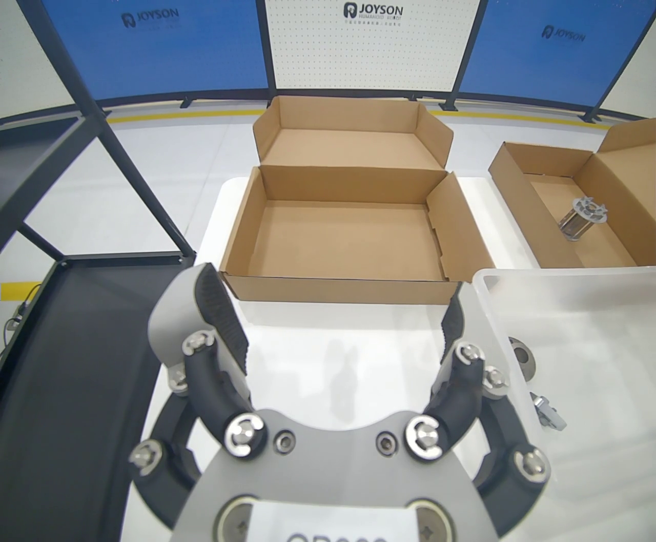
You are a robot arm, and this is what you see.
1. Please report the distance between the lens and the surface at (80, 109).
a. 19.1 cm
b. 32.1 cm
b
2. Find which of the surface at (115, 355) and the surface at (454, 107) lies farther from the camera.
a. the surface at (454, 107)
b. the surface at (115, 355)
a
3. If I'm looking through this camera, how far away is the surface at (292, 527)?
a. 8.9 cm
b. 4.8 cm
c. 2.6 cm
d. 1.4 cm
b
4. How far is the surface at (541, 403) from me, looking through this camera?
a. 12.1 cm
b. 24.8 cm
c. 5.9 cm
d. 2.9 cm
b
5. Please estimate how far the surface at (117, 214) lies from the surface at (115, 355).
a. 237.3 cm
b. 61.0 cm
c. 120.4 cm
c
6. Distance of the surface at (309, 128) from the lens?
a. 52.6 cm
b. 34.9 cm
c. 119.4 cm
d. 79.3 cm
a
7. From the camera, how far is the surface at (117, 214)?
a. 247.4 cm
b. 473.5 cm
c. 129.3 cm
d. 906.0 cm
c
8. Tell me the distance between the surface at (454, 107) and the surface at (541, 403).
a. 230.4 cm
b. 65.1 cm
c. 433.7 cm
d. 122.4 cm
a
